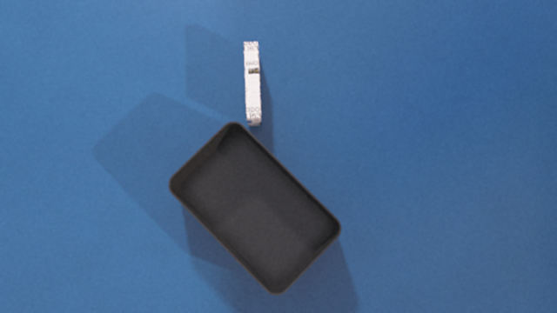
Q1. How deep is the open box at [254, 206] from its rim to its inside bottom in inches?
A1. 2.0 in.

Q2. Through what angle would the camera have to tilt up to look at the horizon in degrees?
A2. 83°.

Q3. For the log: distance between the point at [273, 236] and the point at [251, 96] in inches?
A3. 5.8 in.

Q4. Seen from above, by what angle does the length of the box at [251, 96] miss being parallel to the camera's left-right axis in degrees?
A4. 88°.

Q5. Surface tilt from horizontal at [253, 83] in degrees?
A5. 1°.

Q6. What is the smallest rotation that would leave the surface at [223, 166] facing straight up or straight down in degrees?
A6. 0°.

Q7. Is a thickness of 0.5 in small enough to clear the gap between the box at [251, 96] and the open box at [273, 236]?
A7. No.

